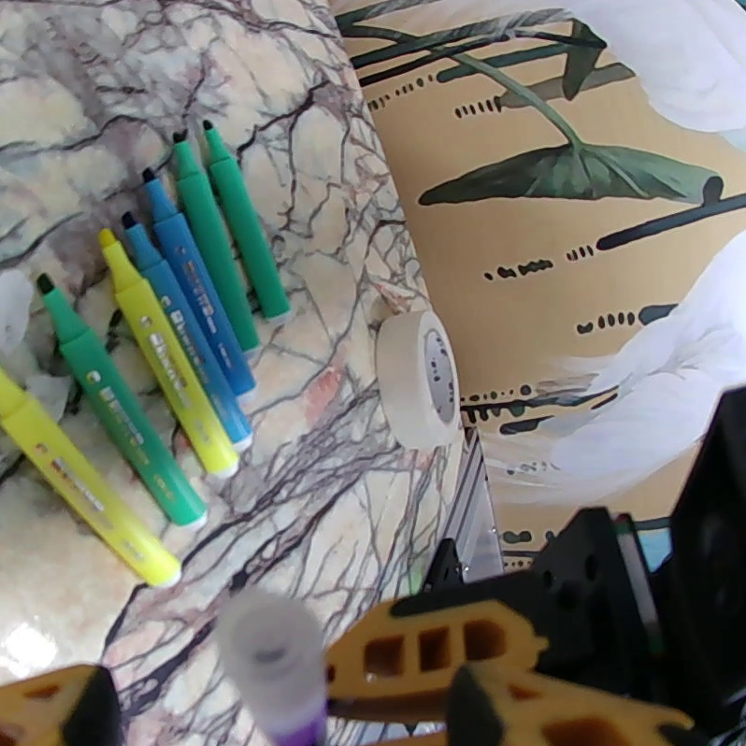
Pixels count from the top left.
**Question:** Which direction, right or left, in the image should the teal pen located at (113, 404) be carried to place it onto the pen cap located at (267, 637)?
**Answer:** Right

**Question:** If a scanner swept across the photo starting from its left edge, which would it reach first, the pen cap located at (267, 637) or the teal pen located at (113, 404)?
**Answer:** The teal pen

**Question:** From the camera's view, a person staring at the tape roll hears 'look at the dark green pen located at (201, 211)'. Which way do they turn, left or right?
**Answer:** Left

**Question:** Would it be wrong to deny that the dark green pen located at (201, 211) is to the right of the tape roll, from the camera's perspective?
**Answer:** No

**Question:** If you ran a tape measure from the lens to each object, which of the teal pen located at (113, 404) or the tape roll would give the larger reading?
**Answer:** The tape roll

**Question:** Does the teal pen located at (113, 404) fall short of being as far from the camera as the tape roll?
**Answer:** Yes

